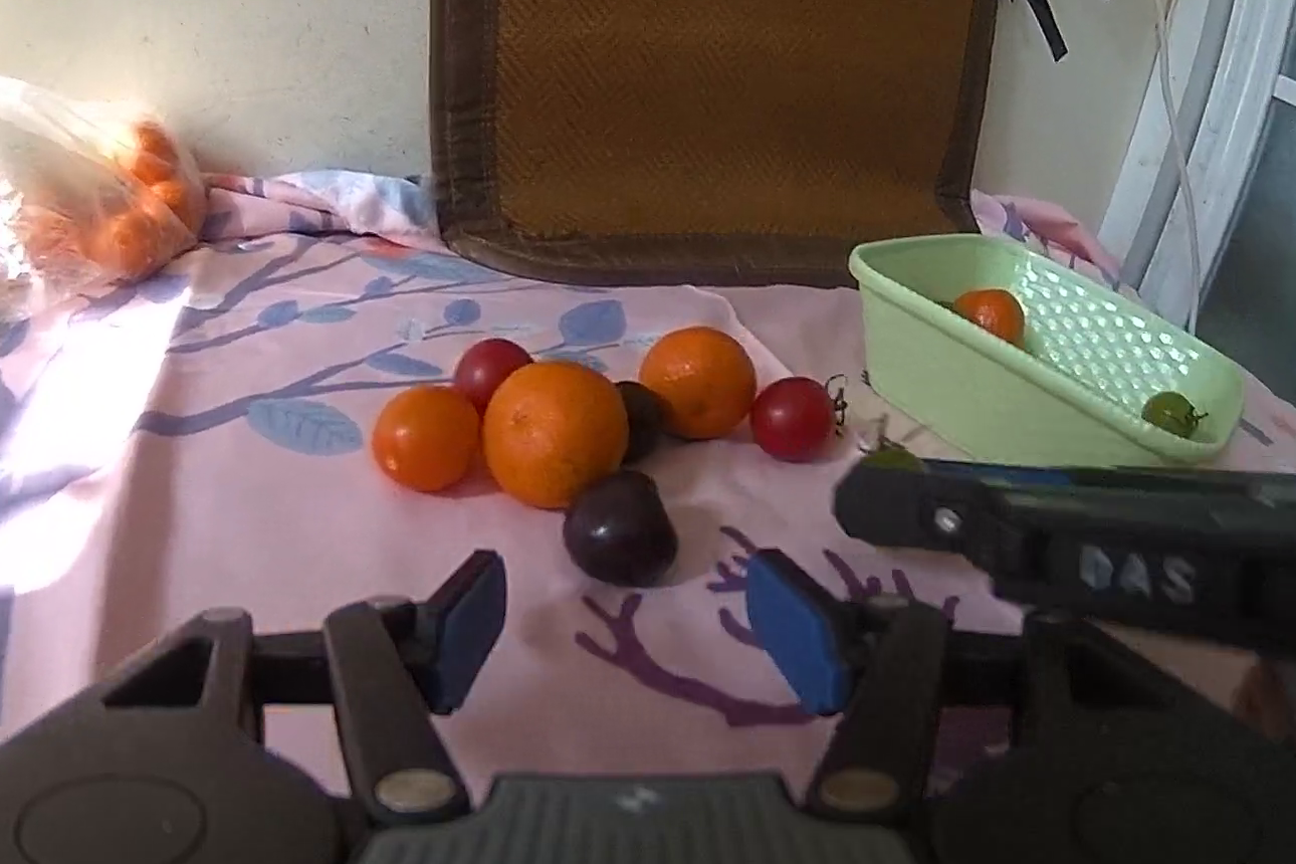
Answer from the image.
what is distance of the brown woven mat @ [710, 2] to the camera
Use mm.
Its depth is about 388 millimetres.

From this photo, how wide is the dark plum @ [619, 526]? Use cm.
Maybe 2.6 centimetres.

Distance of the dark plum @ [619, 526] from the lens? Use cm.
About 17.7 centimetres.

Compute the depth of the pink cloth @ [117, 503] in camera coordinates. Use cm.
16.3 centimetres from the camera.

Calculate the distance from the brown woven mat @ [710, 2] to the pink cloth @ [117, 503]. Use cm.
Roughly 38.4 centimetres in a straight line.

